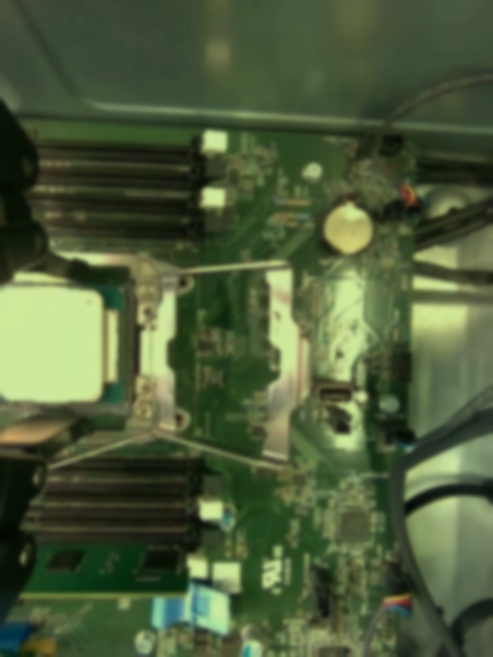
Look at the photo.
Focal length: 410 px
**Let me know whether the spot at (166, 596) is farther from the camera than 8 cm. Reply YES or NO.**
YES

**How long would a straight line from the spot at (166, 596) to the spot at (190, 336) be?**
about 9.1 cm

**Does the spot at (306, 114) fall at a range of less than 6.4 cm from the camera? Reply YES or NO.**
NO

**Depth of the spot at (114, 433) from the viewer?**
about 16.1 cm

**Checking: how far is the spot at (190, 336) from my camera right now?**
about 16.5 cm

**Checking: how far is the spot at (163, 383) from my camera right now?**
about 15.8 cm

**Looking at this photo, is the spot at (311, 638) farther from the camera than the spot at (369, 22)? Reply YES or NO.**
YES

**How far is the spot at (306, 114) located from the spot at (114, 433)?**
about 14.6 cm

